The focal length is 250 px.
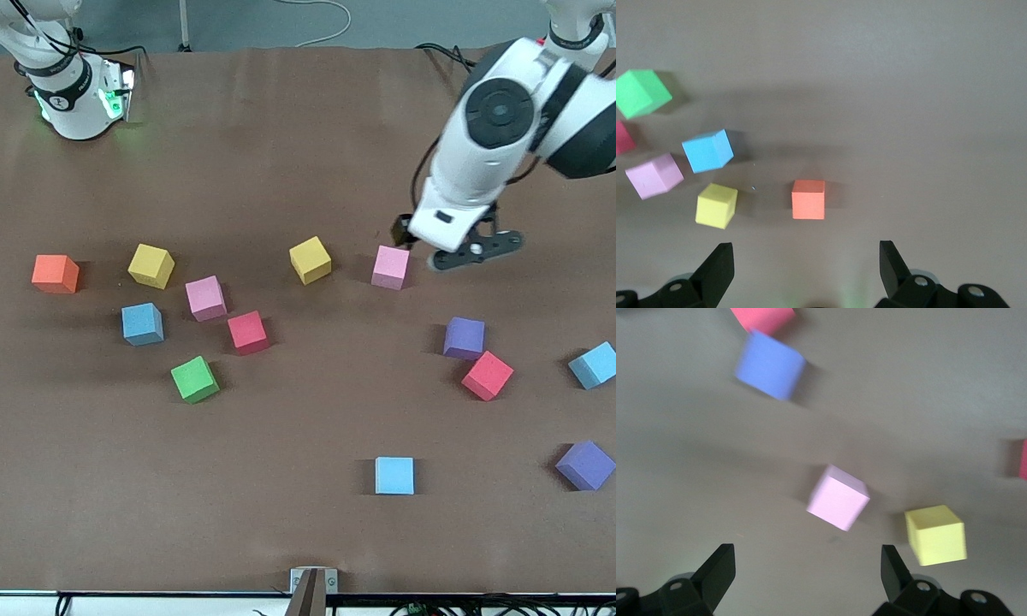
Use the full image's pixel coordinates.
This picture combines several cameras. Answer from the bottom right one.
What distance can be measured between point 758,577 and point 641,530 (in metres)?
0.23

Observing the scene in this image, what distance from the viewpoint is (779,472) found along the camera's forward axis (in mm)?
398

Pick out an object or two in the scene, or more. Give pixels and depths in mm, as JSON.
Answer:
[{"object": "yellow block", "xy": [936, 534], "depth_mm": 342}]

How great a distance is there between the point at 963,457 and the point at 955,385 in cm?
10.8

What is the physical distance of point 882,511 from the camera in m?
0.41

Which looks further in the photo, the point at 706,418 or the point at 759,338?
the point at 706,418

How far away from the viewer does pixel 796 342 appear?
1.133 ft

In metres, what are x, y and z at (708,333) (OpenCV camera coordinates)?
(-0.162, -0.186, 0.348)

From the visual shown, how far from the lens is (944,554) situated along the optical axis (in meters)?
0.35

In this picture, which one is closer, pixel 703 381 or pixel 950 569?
pixel 703 381

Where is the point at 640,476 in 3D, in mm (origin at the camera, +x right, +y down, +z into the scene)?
(-306, 20, 413)

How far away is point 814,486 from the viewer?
40.2 cm

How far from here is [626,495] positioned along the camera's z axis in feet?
1.39

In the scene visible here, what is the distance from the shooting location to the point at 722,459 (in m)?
0.40

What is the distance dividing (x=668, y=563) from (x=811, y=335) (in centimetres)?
46.6

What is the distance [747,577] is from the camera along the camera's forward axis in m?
0.46

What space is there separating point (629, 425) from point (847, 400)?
0.34 m

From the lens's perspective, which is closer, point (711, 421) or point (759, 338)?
point (759, 338)
